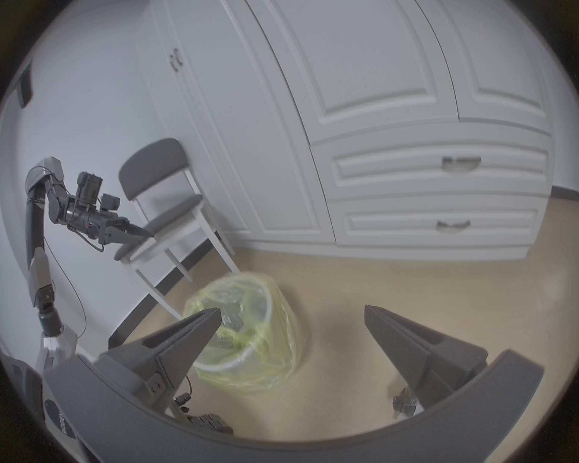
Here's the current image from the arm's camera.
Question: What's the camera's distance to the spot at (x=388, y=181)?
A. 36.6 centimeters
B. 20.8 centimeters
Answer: A.

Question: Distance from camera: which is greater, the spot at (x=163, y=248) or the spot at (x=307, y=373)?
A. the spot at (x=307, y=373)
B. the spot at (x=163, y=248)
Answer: B.

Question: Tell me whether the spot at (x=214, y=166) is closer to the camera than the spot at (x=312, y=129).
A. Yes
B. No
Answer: B.

